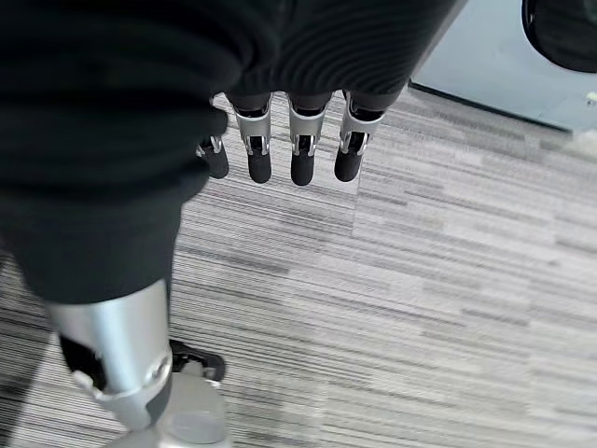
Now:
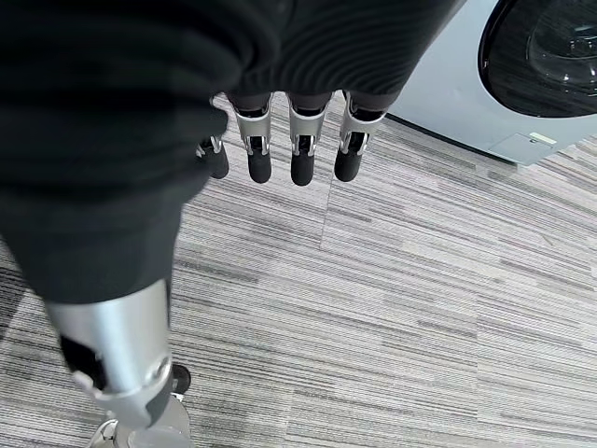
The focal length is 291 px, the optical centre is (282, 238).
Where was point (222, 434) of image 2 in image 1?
[258, 422]
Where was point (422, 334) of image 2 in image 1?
[466, 323]
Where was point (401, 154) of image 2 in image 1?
[438, 129]
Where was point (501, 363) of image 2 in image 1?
[557, 354]
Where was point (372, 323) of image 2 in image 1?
[411, 312]
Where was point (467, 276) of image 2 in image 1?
[518, 260]
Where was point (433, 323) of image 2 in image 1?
[479, 311]
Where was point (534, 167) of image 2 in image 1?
[594, 133]
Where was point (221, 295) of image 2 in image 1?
[253, 286]
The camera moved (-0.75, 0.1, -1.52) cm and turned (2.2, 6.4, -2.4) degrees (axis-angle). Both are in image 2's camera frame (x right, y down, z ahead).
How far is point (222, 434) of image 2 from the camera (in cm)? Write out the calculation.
Same point in image 1: (258, 422)
Lens distortion: small
With the camera's turn undone = (258, 422) rotated by (-2.2, -6.4, 2.4) degrees = (215, 440)
Shift in x = 215 − 222 = -7 px, too small to triangulate
Depth ≈ 54.2 cm
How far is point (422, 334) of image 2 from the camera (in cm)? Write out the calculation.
Same point in image 1: (466, 323)
Lens distortion: small
With the camera's turn undone = (466, 323) rotated by (-2.2, -6.4, 2.4) degrees = (422, 336)
Shift in y = 336 − 334 = 2 px, too small to triangulate
Depth ≈ 69.7 cm
